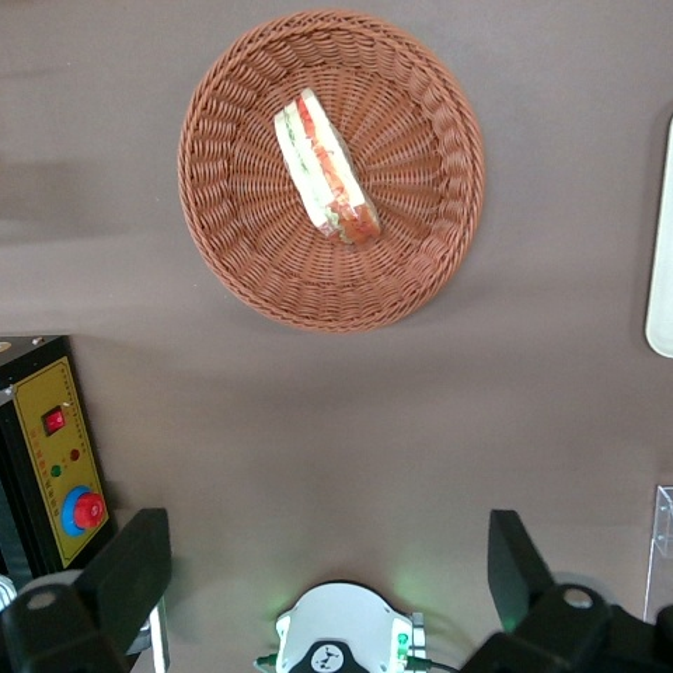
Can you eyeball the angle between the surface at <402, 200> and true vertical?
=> 89 degrees
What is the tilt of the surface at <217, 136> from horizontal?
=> 55 degrees
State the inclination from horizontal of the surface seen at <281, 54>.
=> 51 degrees
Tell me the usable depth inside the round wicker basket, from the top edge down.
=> 1.8 inches
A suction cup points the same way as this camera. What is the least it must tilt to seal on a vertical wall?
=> 70 degrees
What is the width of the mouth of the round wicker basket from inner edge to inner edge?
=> 10.9 inches
